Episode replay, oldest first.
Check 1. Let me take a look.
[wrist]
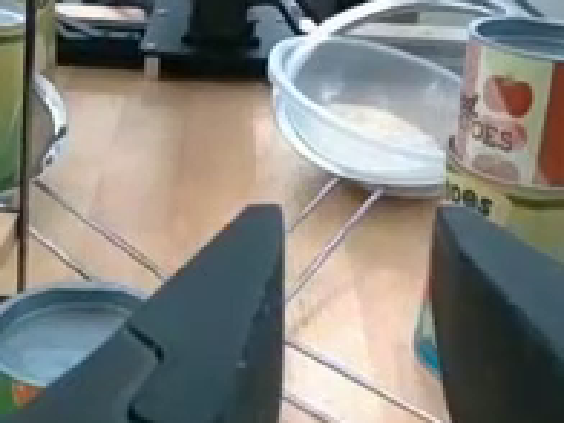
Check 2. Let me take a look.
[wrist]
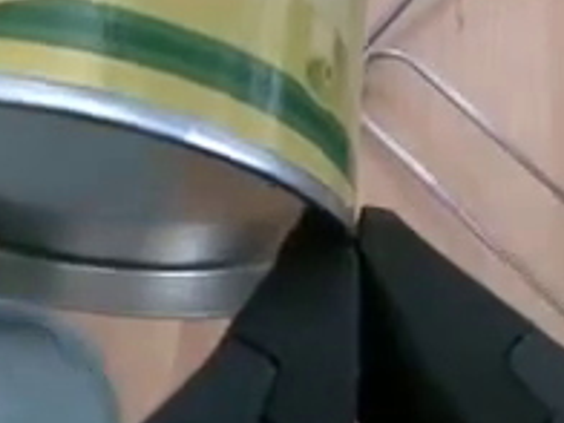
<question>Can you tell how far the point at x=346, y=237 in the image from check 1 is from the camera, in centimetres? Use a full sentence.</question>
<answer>The picture puts the point at x=346, y=237 in the image from check 1 at a depth of 52.1 centimetres.</answer>
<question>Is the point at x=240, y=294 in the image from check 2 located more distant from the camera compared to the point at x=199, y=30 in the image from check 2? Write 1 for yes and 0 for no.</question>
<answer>1</answer>
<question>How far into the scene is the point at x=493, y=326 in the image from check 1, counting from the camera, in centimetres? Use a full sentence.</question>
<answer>Along the camera's viewing axis, the point at x=493, y=326 in the image from check 1 is 8.6 centimetres out.</answer>
